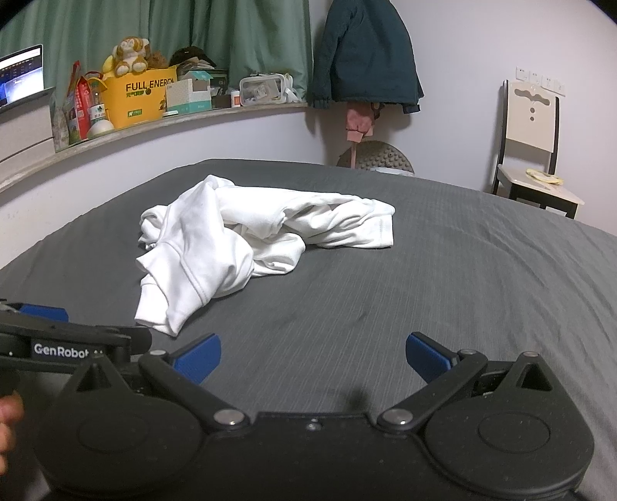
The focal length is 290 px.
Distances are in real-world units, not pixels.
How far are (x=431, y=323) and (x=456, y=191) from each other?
0.400 meters

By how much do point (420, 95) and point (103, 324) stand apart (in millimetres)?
1537

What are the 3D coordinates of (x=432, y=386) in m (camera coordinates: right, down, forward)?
(0.032, 0.033, 0.068)

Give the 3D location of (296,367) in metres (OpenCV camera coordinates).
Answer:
(-0.012, 0.070, 0.187)

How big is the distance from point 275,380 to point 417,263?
0.199 m

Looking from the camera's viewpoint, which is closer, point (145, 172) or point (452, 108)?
point (145, 172)

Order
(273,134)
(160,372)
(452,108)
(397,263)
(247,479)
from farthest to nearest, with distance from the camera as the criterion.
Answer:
(452,108) → (273,134) → (397,263) → (160,372) → (247,479)

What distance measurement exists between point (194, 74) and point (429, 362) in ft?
3.914

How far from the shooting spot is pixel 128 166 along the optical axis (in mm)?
534

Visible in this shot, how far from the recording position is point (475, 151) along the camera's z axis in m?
1.319

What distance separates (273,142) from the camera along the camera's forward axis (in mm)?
1081

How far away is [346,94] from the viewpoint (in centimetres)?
110.8

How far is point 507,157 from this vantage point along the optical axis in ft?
3.947

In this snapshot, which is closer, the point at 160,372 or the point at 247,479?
the point at 247,479

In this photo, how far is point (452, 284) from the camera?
0.867 ft

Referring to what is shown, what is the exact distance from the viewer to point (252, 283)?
0.267 meters

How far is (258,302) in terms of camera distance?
24.5cm

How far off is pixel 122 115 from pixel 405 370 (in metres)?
1.130

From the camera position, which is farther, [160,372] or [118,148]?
[118,148]

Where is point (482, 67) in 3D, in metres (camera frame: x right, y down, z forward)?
(0.895, -1.061, 1.042)

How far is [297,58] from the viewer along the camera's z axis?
1.036m

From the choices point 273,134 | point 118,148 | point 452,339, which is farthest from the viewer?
point 273,134

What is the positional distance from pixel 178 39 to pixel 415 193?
1.451 metres
